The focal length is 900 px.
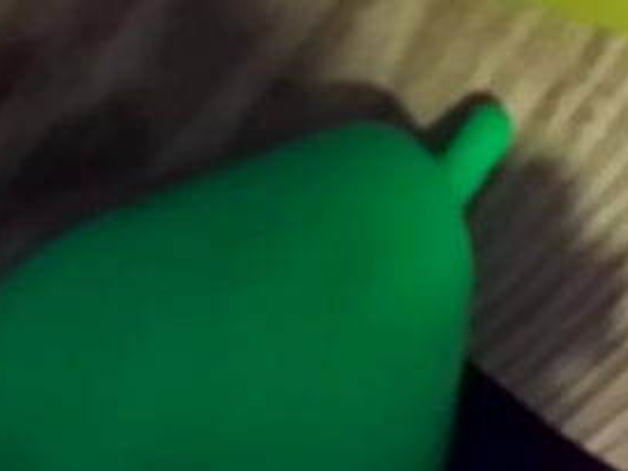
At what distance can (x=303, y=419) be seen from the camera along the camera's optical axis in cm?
9.4

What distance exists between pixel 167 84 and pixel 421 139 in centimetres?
3.8

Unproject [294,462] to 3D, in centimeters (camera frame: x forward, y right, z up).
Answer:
(9.4, -0.2, -2.4)

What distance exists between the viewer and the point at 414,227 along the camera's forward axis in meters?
0.106

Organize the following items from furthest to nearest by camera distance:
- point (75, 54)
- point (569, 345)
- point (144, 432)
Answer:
point (569, 345) > point (75, 54) > point (144, 432)

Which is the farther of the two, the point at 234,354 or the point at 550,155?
the point at 550,155

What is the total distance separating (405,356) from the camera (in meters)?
0.102

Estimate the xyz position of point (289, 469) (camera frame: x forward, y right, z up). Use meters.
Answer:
(0.094, -0.002, -0.025)

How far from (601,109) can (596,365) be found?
0.145 ft

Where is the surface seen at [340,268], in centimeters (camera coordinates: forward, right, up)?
(9.9, 0.3, -0.4)

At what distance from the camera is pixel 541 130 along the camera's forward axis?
0.133 m

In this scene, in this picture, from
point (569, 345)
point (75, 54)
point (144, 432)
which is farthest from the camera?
point (569, 345)

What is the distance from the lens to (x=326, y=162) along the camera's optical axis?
0.107 meters

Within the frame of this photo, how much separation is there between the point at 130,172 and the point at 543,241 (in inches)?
2.56

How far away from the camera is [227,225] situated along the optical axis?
0.327 feet

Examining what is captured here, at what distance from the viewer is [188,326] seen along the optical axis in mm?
94

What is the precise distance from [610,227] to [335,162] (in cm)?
5.7

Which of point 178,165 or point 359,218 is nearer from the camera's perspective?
point 359,218

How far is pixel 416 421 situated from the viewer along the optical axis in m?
0.102

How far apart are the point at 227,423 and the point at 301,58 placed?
5.6 centimetres

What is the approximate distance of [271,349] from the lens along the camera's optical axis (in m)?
0.094

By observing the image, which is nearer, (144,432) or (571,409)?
(144,432)
